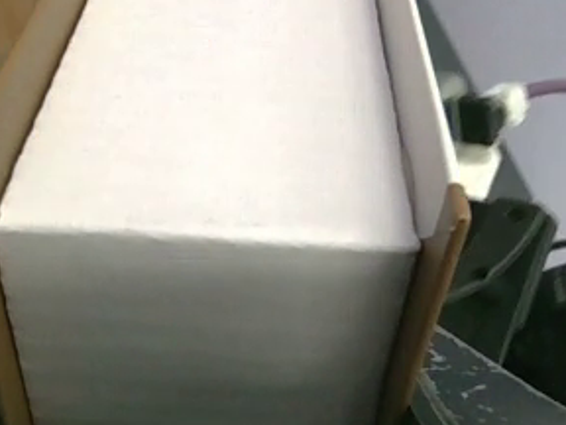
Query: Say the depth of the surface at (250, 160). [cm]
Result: 8.2
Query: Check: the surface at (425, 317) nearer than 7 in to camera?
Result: Yep.
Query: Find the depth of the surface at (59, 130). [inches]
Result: 3.3
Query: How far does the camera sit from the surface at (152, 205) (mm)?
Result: 76
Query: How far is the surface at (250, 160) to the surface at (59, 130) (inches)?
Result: 0.8
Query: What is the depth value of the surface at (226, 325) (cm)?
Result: 8.0
